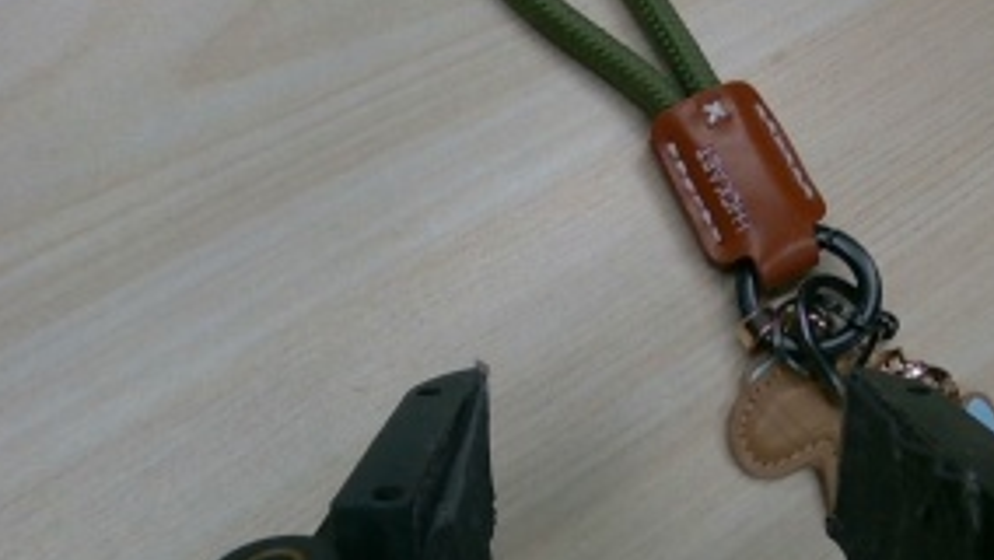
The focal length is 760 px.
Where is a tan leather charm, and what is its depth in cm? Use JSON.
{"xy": [750, 204], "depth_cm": 15.2}
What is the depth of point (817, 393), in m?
0.155
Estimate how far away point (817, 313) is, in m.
0.154
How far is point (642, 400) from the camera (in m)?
0.151
